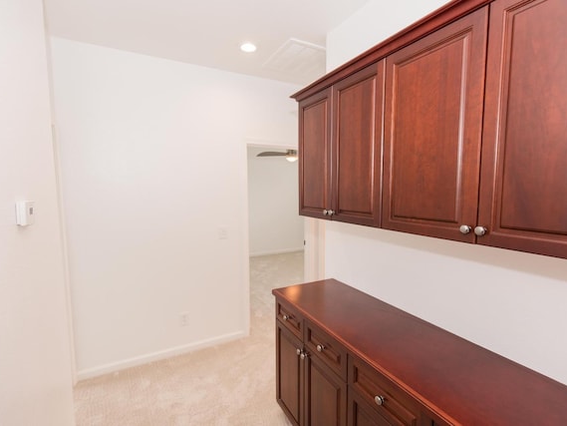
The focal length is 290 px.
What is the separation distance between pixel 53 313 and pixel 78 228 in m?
1.11

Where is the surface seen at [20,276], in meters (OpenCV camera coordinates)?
(-1.02, 0.25, 1.17)

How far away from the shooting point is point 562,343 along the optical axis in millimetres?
1056

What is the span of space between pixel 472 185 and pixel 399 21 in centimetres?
122

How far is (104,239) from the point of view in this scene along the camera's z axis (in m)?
2.67

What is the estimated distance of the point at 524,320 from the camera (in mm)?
1162

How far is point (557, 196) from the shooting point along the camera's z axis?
0.83 meters

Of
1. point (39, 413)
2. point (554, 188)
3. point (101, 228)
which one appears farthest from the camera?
point (101, 228)

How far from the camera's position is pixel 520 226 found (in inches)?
36.0

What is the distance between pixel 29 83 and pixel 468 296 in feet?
7.55

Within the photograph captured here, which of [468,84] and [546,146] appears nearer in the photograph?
[546,146]

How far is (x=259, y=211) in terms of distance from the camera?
7230mm

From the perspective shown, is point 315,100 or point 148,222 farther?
point 148,222

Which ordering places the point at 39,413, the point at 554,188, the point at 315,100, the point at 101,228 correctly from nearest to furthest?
the point at 554,188
the point at 39,413
the point at 315,100
the point at 101,228

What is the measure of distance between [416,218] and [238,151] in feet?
7.35

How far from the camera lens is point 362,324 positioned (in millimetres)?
1563

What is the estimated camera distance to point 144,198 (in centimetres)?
278

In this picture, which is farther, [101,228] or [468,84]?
[101,228]

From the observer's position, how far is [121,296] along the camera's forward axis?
2.76m

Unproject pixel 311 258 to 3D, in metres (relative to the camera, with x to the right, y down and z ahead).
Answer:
(0.34, 0.55, 3.48)

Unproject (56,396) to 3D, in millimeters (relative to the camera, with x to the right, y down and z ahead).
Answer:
(-1200, 971, 1595)

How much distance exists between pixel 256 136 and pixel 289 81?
755mm

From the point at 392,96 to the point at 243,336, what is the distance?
289 centimetres
